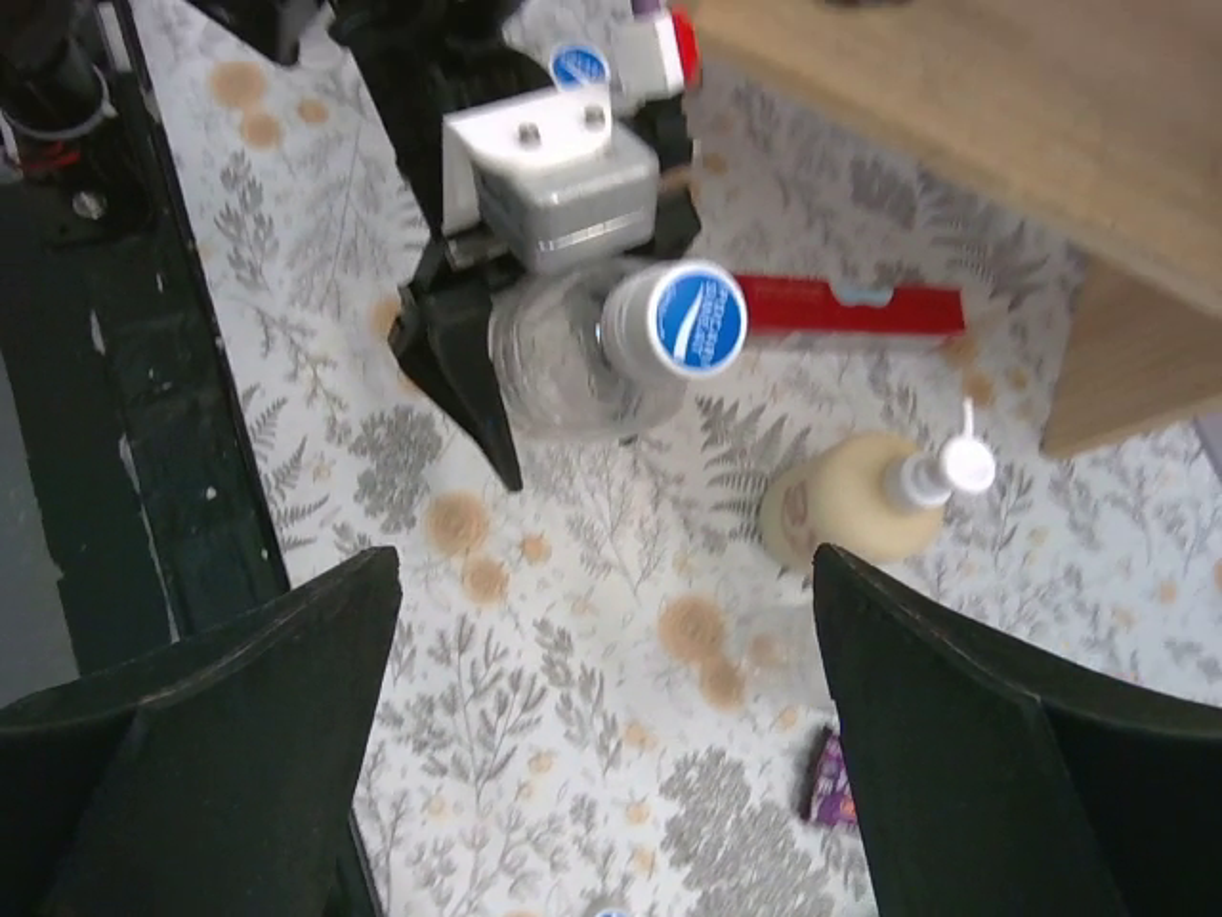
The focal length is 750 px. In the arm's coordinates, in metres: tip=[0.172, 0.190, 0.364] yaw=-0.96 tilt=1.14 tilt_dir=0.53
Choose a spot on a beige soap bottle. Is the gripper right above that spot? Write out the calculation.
Beige soap bottle: pixel (871, 497)
Where the gripper would land: (518, 636)
Offset right in the picture ≈ 0.183 m
Offset up in the picture ≈ 0.071 m
Picture right, in the arm's axes = (cos(yaw), sin(yaw)) = (cos(-0.96), sin(-0.96)) = (0.574, -0.819)
Picture up, in the arm's axes = (-sin(yaw), cos(yaw)) = (0.819, 0.574)
Move = offset right · picture right + offset up · picture up = 0.183 · (0.574, -0.819) + 0.071 · (0.819, 0.574) = (0.163, -0.109) m
Goal = tip + move = (0.172, 0.190) + (0.163, -0.109) = (0.335, 0.081) m
Length of the move = √(0.163² + (-0.109)²) = 0.196 m
Lined up (within 0.02 m)? 0.196 ≥ 0.02, so no
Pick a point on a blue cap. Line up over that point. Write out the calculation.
Blue cap: pixel (701, 306)
Where the gripper would land: (518, 636)
Offset right in the picture ≈ 0.026 m
Offset up in the picture ≈ 0.067 m
Picture right, in the arm's axes = (cos(yaw), sin(yaw)) = (cos(-0.96), sin(-0.96)) = (0.574, -0.819)
Picture up, in the arm's axes = (-sin(yaw), cos(yaw)) = (0.819, 0.574)
Move = offset right · picture right + offset up · picture up = 0.026 · (0.574, -0.819) + 0.067 · (0.819, 0.574) = (0.070, 0.017) m
Goal = tip + move = (0.172, 0.190) + (0.070, 0.017) = (0.242, 0.207) m
Length of the move = √(0.070² + 0.017²) = 0.072 m
Already lined up (within 0.02 m)? 0.072 ≥ 0.02, so no
